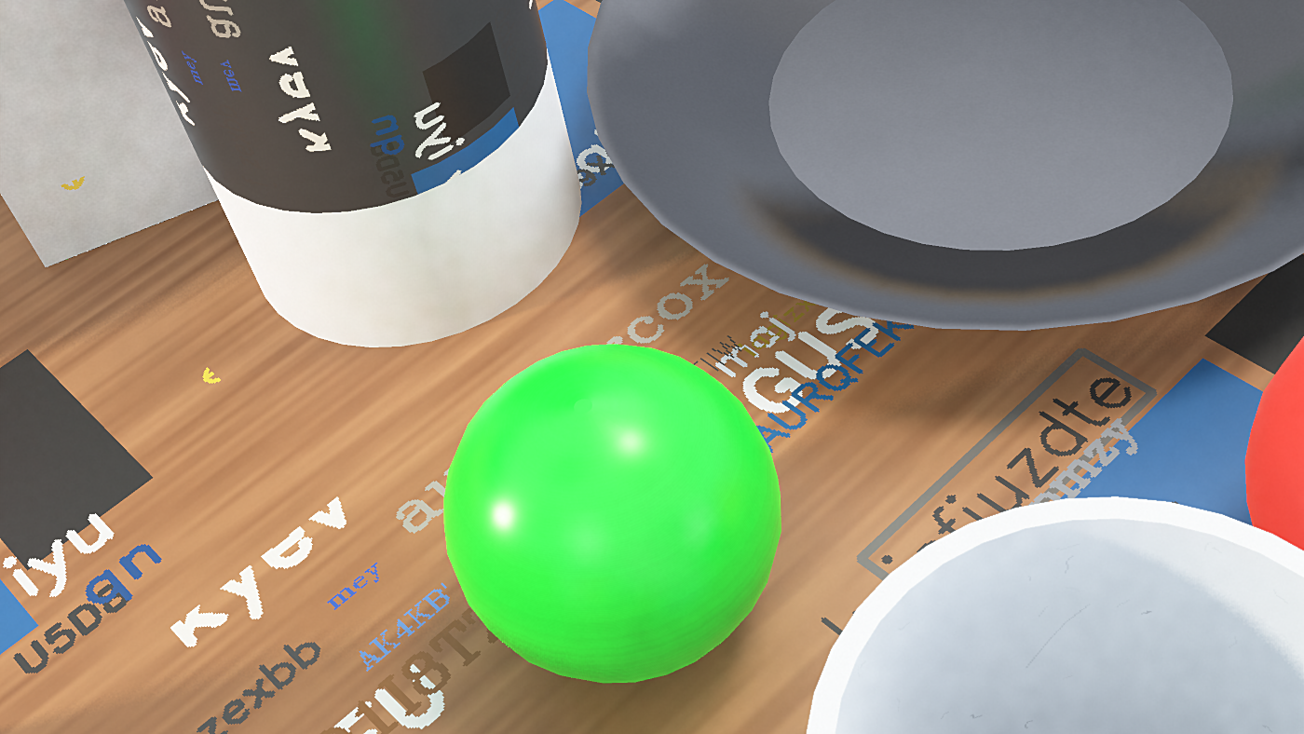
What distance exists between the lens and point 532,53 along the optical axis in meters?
0.328

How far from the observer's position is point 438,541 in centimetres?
31.5

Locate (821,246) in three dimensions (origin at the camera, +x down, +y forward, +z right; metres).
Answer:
(-0.025, 0.335, 0.034)

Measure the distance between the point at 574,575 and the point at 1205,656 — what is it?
94 millimetres

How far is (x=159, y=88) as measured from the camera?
14.27 inches

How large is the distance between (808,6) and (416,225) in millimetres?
125

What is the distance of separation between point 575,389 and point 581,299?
9.3cm

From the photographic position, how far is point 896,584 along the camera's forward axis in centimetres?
18.7

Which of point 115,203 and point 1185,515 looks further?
point 115,203

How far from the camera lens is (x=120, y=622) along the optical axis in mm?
314

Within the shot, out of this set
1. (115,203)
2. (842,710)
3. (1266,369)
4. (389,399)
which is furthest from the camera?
(115,203)

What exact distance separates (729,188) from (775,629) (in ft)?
0.334

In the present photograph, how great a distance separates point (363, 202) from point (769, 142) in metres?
0.097

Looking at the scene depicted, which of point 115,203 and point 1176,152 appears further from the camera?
point 115,203

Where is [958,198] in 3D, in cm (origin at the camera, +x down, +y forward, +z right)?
(-3.6, 34.8, 6.5)

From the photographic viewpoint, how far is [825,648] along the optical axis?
288mm

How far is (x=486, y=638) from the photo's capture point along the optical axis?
29.9 centimetres

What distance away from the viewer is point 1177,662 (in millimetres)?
202

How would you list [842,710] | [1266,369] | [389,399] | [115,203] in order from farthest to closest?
1. [115,203]
2. [389,399]
3. [1266,369]
4. [842,710]

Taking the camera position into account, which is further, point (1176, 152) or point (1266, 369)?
point (1176, 152)

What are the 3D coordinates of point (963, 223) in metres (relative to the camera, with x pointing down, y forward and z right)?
(-0.030, 0.344, 0.065)

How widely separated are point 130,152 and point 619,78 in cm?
11.1

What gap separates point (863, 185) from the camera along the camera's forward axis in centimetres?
35.5
